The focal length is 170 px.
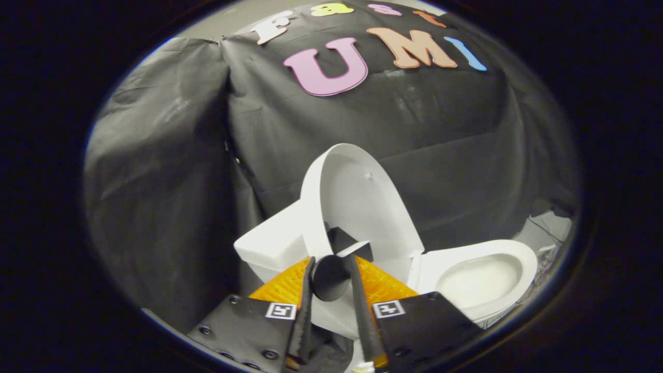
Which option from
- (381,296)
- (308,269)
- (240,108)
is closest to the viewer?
(381,296)

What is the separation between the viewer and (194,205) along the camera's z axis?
0.38m

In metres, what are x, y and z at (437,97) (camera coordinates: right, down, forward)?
(0.390, -0.421, 0.460)

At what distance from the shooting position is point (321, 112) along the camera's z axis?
0.57 m

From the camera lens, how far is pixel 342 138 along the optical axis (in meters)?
0.59

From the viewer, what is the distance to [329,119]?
1.876 feet

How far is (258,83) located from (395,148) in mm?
680

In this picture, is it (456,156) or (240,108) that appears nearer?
(456,156)

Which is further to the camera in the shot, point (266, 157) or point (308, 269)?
point (266, 157)

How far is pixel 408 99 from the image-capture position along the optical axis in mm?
492

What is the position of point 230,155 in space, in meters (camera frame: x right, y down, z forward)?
(-0.463, -0.194, 0.632)

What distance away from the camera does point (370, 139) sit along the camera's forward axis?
0.57 m

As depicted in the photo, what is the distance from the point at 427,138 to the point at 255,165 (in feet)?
2.32

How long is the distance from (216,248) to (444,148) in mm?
884

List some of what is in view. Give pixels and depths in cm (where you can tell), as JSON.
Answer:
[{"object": "toilet lid", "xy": [358, 201]}, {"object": "black cloth wall", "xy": [440, 145], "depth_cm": 53.0}, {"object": "white toilet", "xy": [269, 248]}]

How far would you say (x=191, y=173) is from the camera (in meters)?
0.39

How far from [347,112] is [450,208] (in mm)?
609

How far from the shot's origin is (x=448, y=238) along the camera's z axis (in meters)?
0.64
